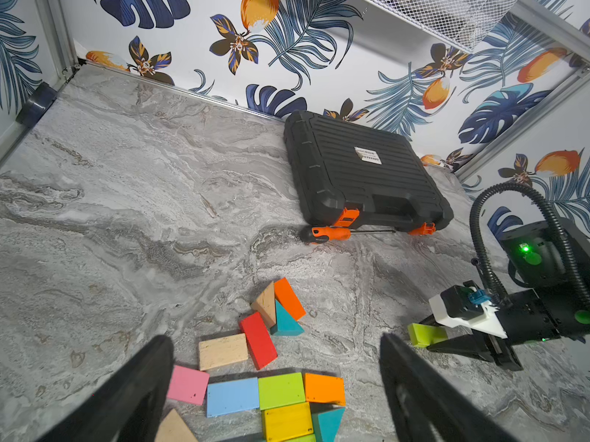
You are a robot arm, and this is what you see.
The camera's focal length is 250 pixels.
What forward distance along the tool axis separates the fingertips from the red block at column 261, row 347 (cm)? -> Looks like 15.2 centimeters.
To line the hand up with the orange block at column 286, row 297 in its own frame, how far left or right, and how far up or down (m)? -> Shift 0.014 meters to the right and 0.194 meters down.
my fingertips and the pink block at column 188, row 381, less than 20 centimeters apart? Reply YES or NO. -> NO
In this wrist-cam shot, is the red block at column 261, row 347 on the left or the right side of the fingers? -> Left for the red block at column 261, row 347.
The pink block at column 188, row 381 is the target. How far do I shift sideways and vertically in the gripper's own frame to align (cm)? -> The alignment correction needed for the pink block at column 188, row 381 in the end effector's frame is 10.1 centimeters to the left and 20.1 centimeters down.
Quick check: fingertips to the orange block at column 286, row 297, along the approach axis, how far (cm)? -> Looks like 21.7 centimeters.
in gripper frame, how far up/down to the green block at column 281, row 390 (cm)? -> The TCP, moving up or down in the end effector's frame to center on the green block at column 281, row 390, needs to go 24.0 centimeters down.
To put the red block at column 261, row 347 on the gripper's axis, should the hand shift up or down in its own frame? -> In the gripper's frame, pointing straight at the red block at column 261, row 347 requires the gripper to move down.
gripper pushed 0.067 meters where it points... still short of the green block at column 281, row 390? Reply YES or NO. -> YES
